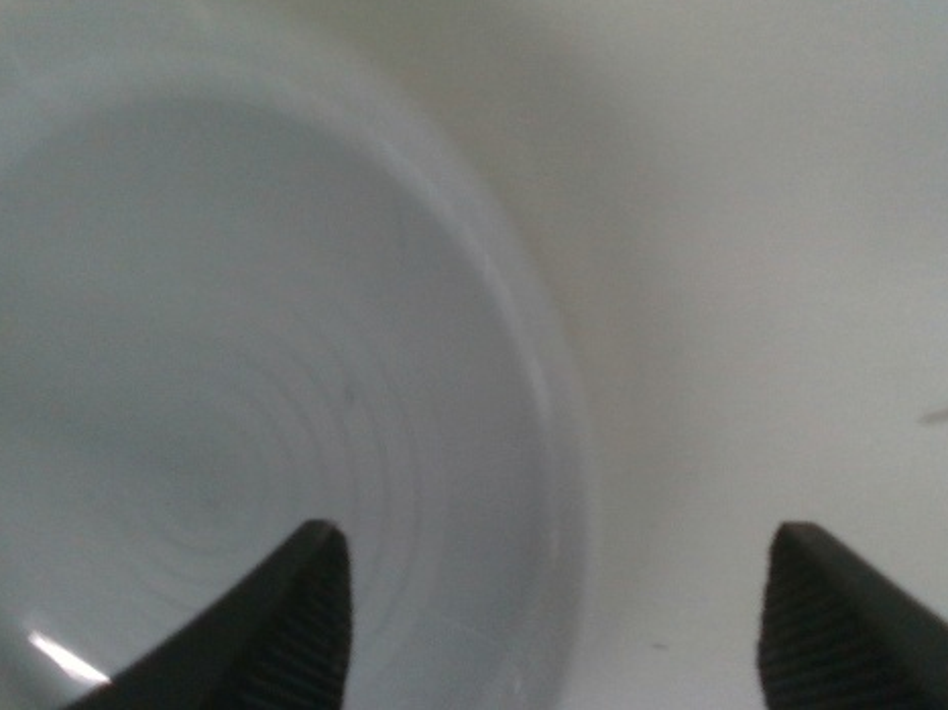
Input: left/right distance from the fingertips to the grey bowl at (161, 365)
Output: 7.9 centimetres left or so.
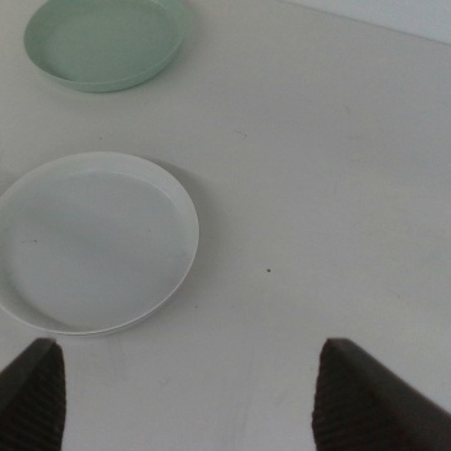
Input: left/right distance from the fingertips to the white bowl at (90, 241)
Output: 6.7 centimetres left or so.
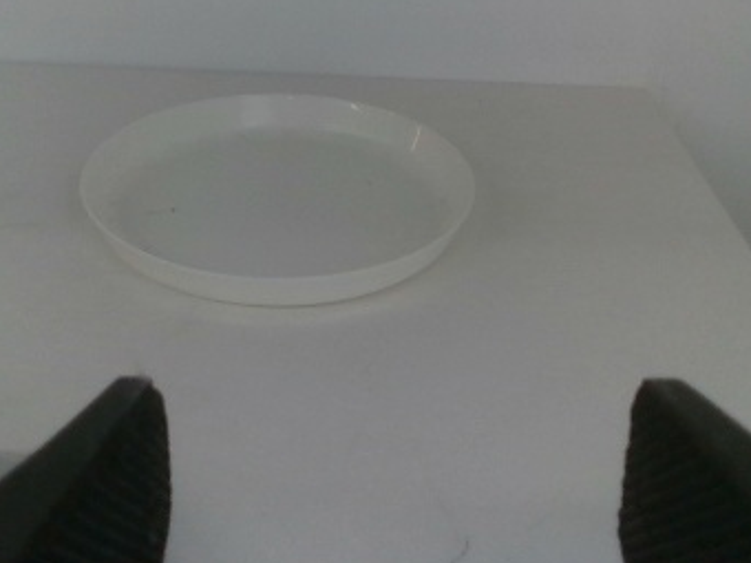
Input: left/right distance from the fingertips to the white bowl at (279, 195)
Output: 4.2 centimetres left or so.
